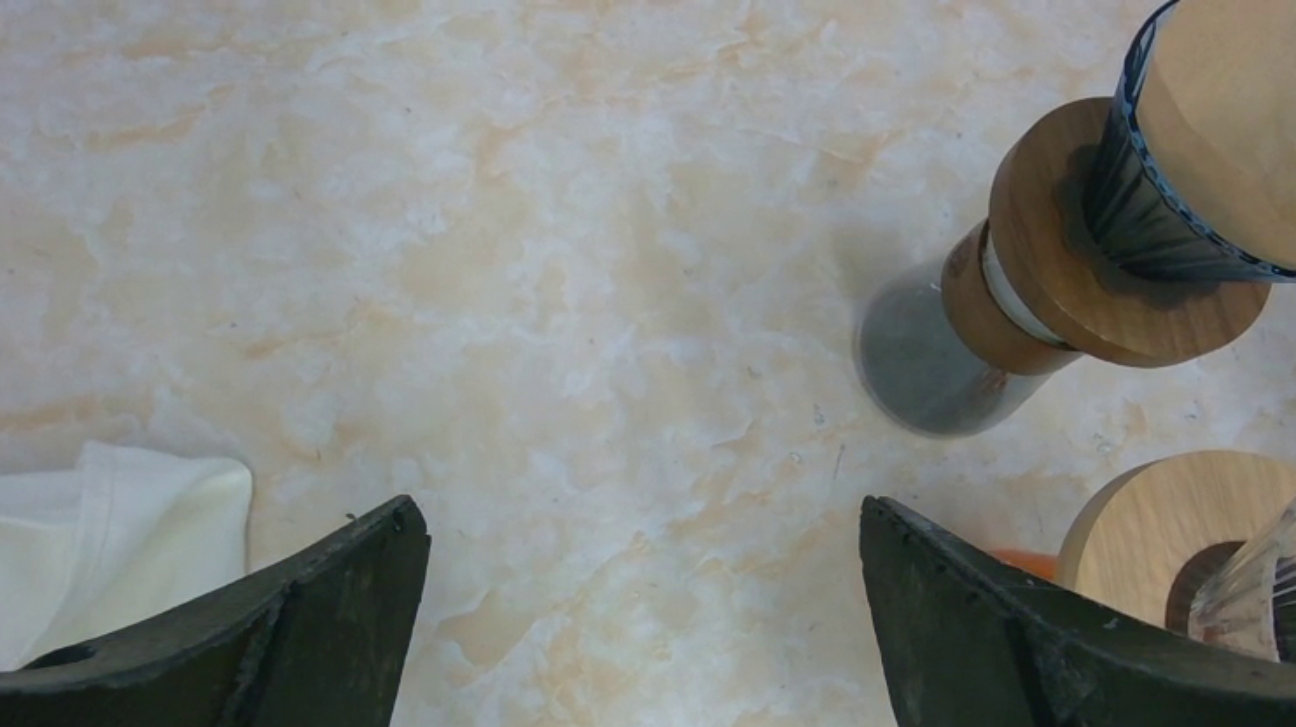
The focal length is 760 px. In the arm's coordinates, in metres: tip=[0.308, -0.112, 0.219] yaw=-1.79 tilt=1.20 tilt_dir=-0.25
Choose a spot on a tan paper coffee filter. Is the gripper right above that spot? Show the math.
Tan paper coffee filter: at (1254, 103)
Going straight down, the gripper lands at: (602, 605)
Error right in the picture ≈ 0.141 m
Error up in the picture ≈ 0.095 m
Picture right, in the arm's axes = (cos(yaw), sin(yaw)) = (cos(-1.79), sin(-1.79)) = (-0.217, -0.976)
Picture up, in the arm's axes = (-sin(yaw), cos(yaw)) = (0.976, -0.217)
Move = error right × picture right + error up × picture up = 0.141 × (-0.217, -0.976) + 0.095 × (0.976, -0.217) = (0.062, -0.158) m
Target = tip + move = (0.308, -0.112) + (0.062, -0.158) = (0.370, -0.270) m
Distance to move = √(0.062² + (-0.158)²) = 0.170 m
Lined up (within 0.02 m)? 0.170 ≥ 0.02, so no
